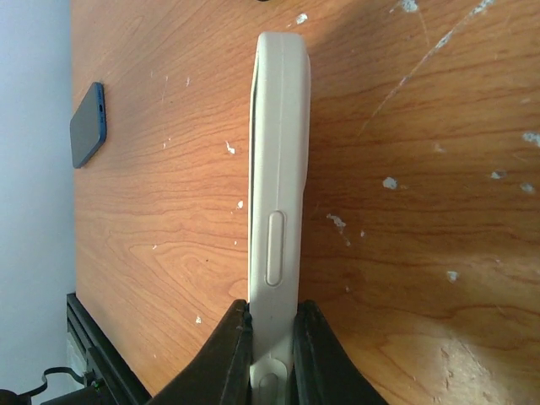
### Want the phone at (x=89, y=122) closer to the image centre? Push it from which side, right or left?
left

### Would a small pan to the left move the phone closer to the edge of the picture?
no

